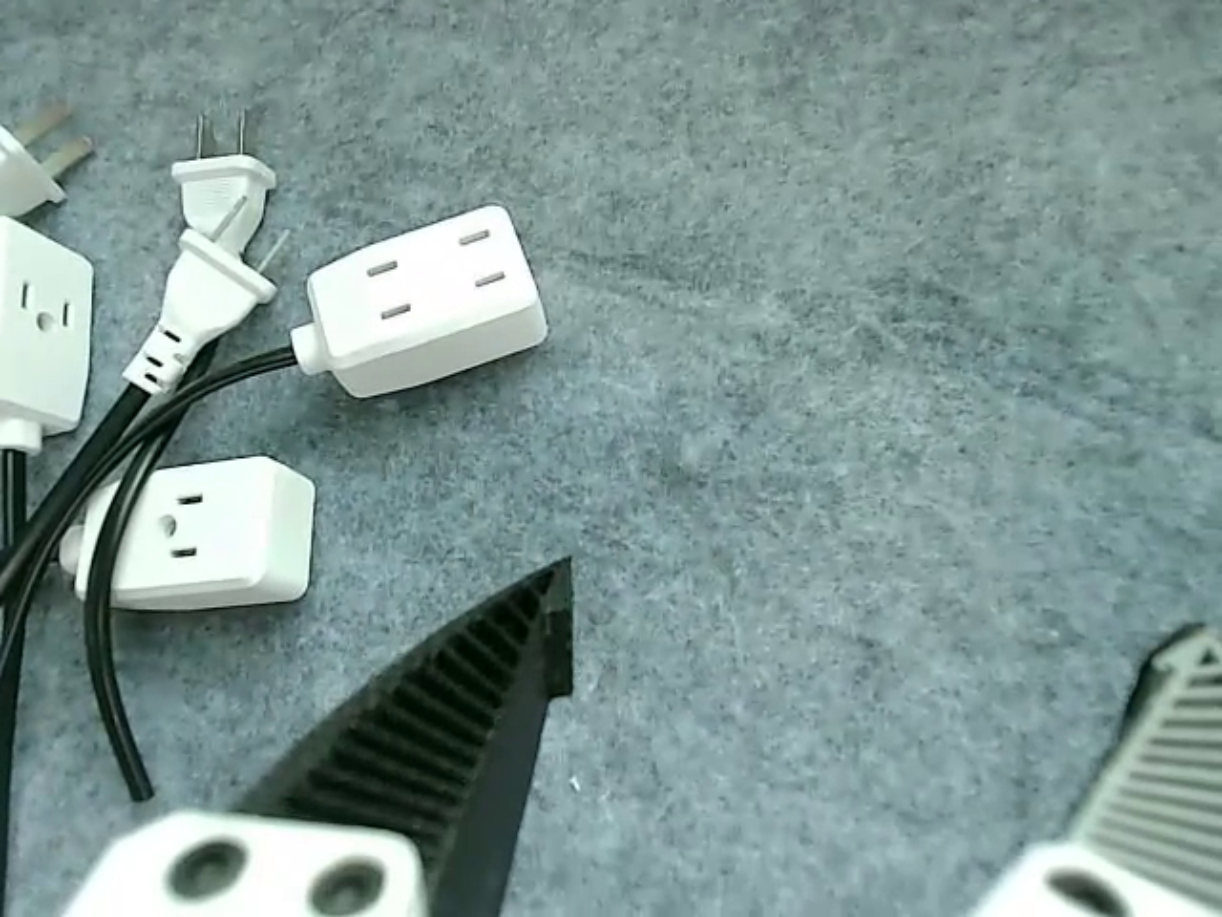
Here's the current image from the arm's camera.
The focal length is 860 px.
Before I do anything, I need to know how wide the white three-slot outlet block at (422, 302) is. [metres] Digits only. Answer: 0.033
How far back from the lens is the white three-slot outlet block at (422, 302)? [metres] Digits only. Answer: 0.186
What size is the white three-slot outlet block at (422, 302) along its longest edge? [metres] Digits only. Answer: 0.051
